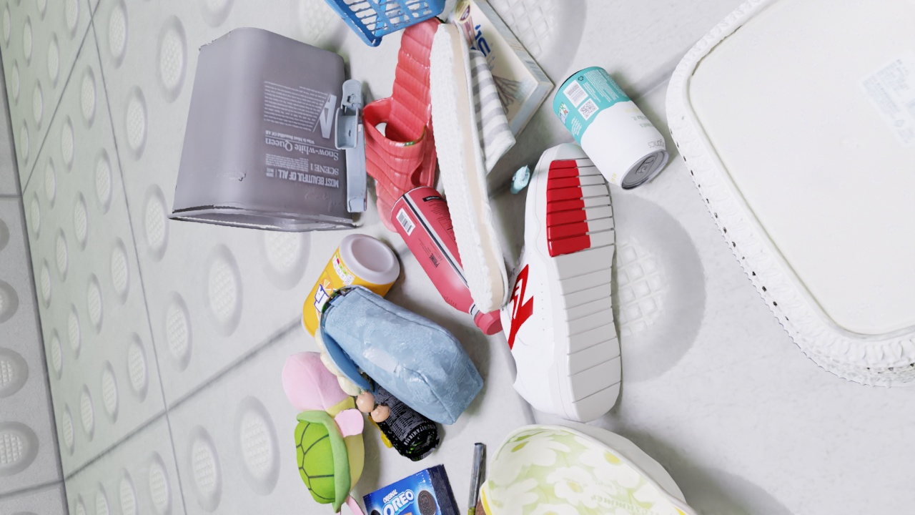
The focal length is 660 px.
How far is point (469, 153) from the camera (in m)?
0.581
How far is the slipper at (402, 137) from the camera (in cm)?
72.4
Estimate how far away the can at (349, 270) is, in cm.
81.0
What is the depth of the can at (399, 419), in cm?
77.8
